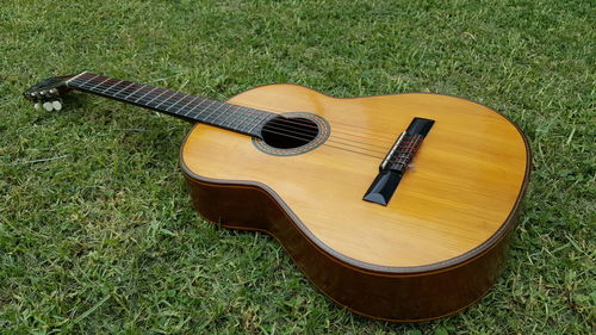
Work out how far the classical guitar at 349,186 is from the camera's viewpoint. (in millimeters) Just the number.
959
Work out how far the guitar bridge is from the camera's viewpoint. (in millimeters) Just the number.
982
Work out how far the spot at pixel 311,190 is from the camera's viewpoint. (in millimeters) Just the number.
964
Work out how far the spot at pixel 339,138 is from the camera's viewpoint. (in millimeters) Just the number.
1065
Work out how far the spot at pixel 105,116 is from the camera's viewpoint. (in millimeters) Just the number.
1364
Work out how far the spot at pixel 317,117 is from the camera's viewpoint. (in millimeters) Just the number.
1134
